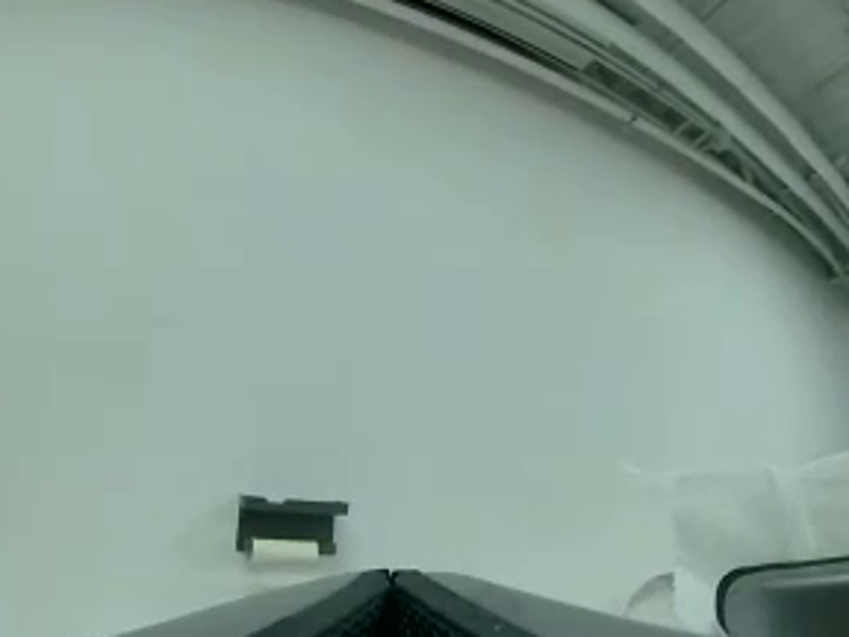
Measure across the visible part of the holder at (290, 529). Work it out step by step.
Physical span ≈ 17.5 cm
Edge pixels: (237, 526), (334, 526)
Span in the image = 334 - 237 = 97 px
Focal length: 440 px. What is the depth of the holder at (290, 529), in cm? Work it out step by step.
Depth = focal length × physical span / span in the image = 440 × 17.5 / 97 = 79.4 cm
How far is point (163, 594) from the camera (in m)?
0.672
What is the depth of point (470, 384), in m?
1.012
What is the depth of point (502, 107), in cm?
136.3
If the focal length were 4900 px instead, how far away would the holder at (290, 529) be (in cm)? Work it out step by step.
Depth = focal length × physical span / span in the image = 4900 × 17.5 / 97 = 884.0 cm
